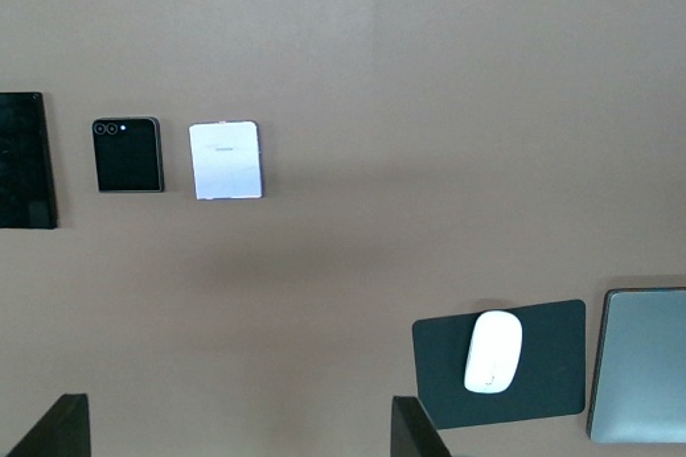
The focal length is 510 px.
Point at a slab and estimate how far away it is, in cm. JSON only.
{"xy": [17, 160], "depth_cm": 57.8}
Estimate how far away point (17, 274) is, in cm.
63.0
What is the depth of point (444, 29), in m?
0.526
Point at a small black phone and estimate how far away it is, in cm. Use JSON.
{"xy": [127, 155], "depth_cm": 57.2}
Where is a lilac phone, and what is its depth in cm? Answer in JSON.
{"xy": [225, 160], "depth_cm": 56.9}
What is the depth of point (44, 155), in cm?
57.5
